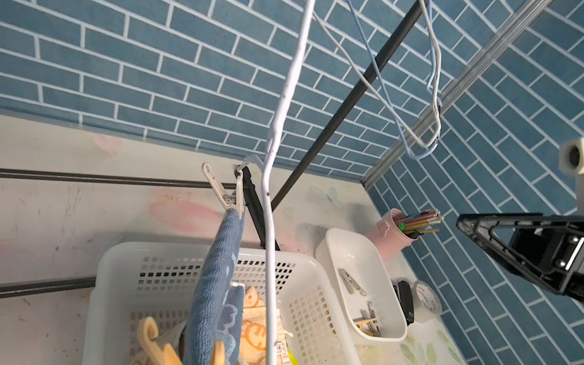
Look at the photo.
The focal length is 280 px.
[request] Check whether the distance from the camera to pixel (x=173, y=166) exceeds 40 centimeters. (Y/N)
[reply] Y
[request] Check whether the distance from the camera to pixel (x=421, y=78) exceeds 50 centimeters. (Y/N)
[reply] Y
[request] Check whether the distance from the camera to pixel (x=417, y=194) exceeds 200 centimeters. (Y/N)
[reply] N
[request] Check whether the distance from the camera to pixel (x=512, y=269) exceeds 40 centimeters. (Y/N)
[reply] N
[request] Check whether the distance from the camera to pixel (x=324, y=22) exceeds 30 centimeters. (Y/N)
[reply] Y
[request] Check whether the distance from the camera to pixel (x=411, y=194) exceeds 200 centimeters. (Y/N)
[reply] N
